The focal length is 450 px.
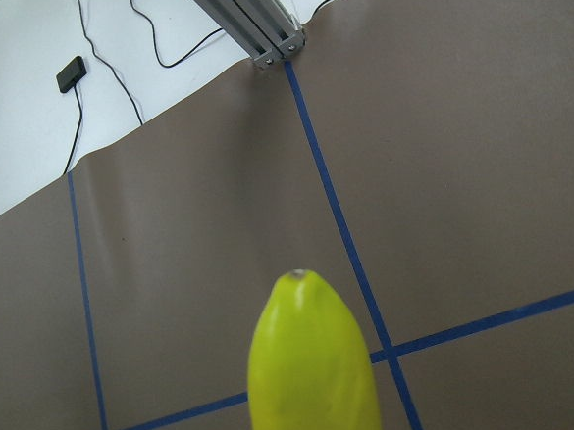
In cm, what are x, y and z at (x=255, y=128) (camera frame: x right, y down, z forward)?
(-3.9, -10.9, 57.1)

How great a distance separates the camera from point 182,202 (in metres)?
0.602

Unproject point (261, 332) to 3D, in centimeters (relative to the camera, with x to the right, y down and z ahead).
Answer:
(-0.8, 3.5, 13.3)

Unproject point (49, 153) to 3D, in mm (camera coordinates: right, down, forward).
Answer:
(-491, -128, 934)

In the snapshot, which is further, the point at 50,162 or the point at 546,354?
the point at 50,162

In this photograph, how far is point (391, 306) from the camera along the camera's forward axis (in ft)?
1.480

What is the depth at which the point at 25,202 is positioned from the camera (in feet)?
2.495

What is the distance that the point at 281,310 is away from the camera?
13.0 cm

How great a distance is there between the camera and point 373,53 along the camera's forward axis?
51.7 centimetres

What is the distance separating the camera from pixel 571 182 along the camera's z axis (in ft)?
1.319

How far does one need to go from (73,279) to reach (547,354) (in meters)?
0.610

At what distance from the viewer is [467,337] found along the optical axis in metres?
0.415

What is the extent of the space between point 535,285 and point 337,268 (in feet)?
0.612

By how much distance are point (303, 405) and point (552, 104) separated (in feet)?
1.369

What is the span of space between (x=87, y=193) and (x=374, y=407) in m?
0.658

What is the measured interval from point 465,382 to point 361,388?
33.2 cm

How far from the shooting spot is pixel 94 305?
638mm

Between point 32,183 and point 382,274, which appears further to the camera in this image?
point 32,183

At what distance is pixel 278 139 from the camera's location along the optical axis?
1.812ft

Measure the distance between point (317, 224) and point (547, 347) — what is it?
0.807 ft

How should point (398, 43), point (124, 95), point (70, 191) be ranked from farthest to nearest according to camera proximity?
point (124, 95), point (70, 191), point (398, 43)

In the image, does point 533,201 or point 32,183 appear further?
point 32,183

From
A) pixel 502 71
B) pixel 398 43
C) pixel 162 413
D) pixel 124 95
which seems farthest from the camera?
pixel 124 95
